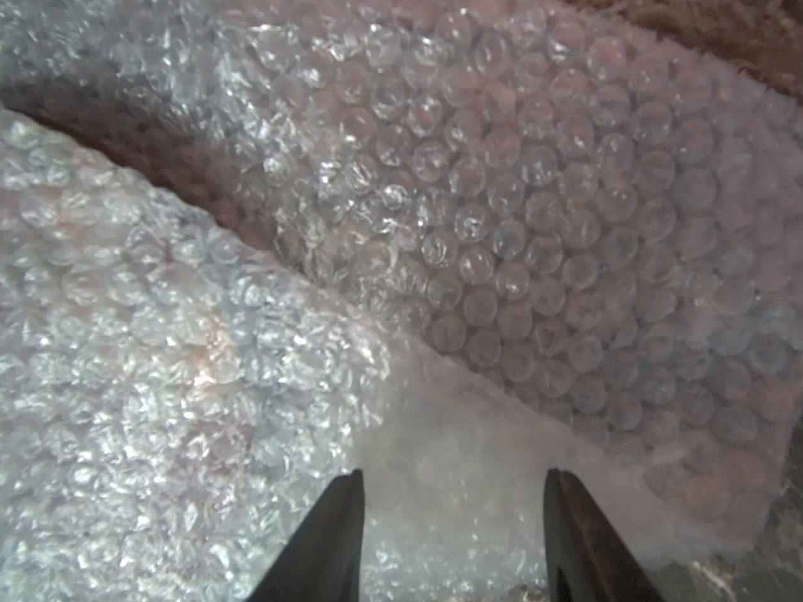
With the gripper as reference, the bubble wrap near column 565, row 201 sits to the right.
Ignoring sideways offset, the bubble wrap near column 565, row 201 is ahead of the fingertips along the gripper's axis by 49 mm.
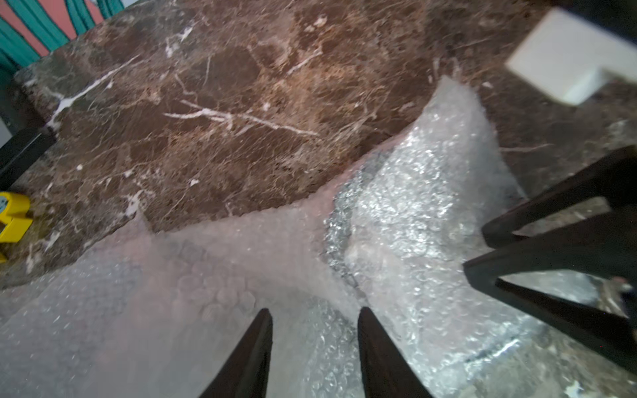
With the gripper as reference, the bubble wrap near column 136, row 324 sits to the left.
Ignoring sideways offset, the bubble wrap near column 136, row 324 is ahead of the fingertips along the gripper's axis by 64 mm.
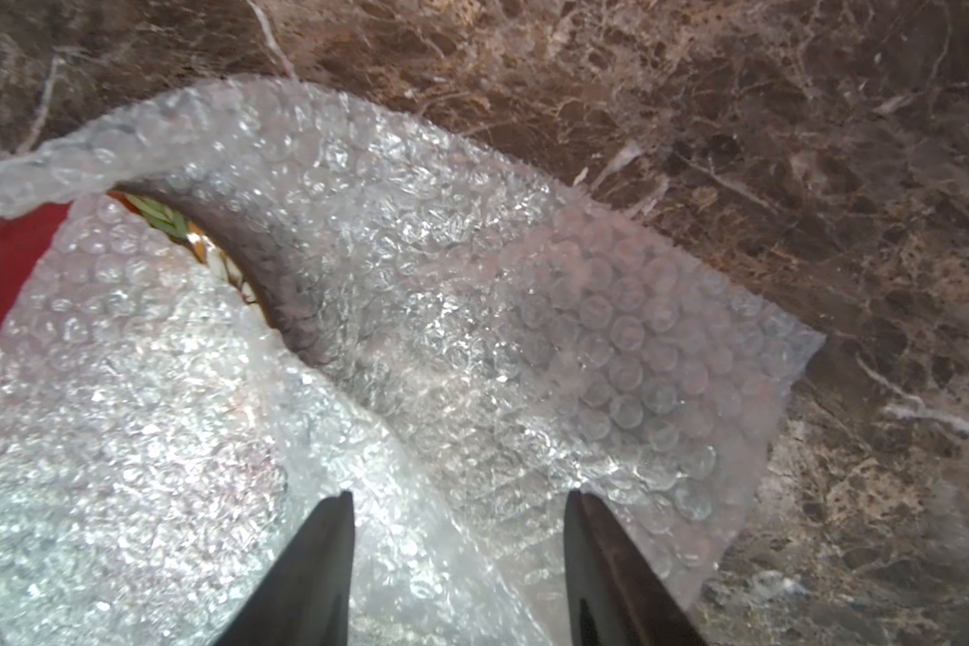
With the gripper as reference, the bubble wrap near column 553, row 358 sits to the right.
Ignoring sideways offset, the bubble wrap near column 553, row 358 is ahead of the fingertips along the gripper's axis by 71 mm.
